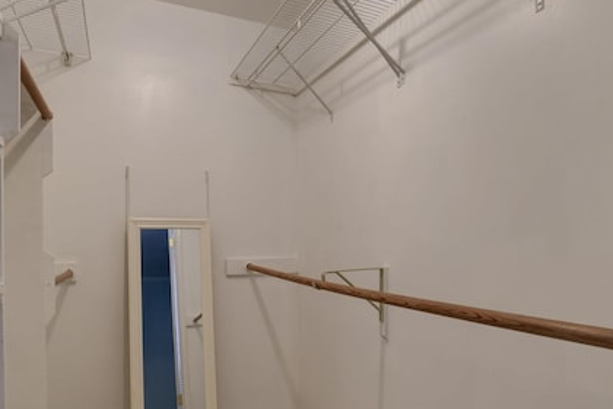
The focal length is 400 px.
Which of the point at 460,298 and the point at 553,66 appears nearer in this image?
the point at 553,66

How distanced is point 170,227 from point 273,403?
51.3 inches

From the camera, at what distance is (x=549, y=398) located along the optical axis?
108cm

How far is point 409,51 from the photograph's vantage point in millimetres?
1728

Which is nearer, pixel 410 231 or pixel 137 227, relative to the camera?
pixel 410 231

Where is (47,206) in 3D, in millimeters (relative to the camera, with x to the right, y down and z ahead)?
(-1335, 24, 2195)

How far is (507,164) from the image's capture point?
1259 millimetres

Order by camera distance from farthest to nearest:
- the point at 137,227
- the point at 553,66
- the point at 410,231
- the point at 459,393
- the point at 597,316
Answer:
the point at 137,227, the point at 410,231, the point at 459,393, the point at 553,66, the point at 597,316

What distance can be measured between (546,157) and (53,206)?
2282 millimetres

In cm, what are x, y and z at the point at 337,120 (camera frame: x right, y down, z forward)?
(18, -45, 226)

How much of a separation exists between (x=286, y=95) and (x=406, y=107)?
1.22 m

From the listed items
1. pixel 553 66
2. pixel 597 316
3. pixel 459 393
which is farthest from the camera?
pixel 459 393

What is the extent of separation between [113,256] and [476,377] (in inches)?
76.8

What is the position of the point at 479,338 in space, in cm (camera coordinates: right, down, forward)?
(59, 46, 131)

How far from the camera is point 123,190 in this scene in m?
2.34

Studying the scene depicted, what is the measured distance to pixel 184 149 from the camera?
249 cm

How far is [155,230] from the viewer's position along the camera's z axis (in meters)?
2.36

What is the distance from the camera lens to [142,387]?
2.13 m

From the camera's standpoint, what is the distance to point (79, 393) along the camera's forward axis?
2.17 meters

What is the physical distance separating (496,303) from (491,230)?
24cm

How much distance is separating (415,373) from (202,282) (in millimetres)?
1351

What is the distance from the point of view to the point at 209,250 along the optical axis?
240 cm

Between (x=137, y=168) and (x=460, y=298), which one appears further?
(x=137, y=168)
